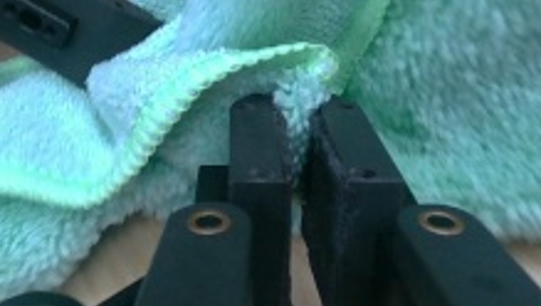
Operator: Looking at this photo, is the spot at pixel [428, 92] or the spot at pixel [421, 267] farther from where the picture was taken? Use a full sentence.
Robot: Comparing the spot at pixel [421, 267] and the spot at pixel [428, 92], the more distant object is the spot at pixel [428, 92].
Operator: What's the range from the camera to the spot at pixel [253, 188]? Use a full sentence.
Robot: By my estimate, the spot at pixel [253, 188] is 7.4 cm from the camera.
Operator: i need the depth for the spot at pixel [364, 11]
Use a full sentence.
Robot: Seen from the camera, the spot at pixel [364, 11] lies at a depth of 10.6 cm.
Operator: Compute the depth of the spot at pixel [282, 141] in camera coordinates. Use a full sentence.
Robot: Along the camera's viewing axis, the spot at pixel [282, 141] is 8.4 cm out.
